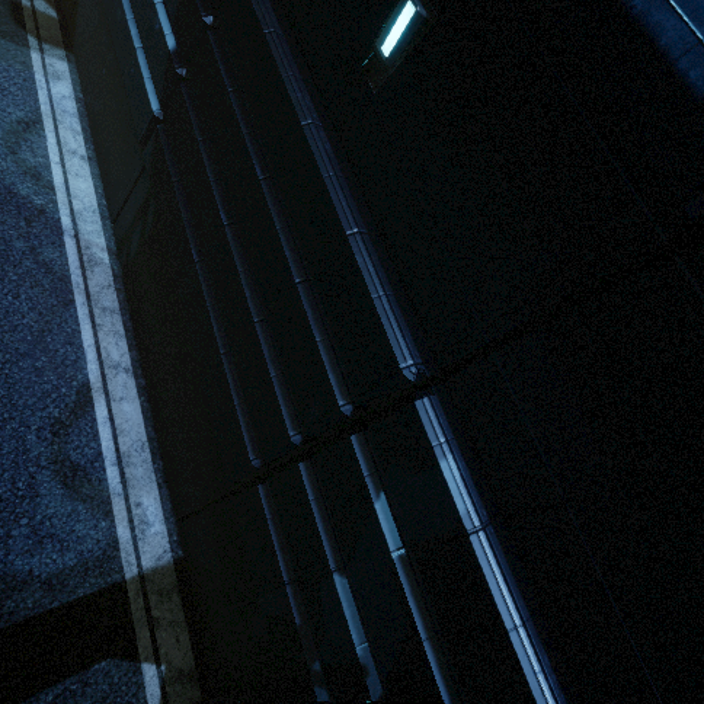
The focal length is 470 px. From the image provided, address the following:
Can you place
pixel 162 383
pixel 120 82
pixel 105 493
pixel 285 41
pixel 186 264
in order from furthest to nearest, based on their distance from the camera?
1. pixel 120 82
2. pixel 162 383
3. pixel 105 493
4. pixel 186 264
5. pixel 285 41

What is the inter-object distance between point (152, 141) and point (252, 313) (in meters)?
4.14

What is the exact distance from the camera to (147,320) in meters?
8.76

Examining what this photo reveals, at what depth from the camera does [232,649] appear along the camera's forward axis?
7126mm

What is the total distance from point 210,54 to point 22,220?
4.98 metres

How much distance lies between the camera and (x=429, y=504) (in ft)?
13.7

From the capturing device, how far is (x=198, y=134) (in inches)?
268

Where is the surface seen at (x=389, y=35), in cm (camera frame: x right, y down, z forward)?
(36, -308, 429)

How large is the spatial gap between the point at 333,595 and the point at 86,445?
5032 millimetres

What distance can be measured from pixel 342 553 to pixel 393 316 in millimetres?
2677

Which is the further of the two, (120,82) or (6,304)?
(120,82)

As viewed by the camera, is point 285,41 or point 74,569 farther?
point 74,569

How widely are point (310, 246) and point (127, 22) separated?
6886mm

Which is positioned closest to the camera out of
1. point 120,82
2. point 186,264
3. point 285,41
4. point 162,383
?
point 285,41

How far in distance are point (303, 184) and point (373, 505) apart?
3.50m

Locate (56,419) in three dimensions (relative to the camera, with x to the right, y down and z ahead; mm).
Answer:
(-4639, 1026, 7833)

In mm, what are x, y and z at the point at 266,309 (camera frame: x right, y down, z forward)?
(-1023, -548, 5767)

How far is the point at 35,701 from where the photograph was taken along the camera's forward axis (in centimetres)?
642

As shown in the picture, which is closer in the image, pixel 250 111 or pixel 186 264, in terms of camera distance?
pixel 250 111

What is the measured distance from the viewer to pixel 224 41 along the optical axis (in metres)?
6.48

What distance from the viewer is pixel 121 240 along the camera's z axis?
9509 millimetres

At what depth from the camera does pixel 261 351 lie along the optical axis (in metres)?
5.90

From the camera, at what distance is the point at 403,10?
13.4 ft
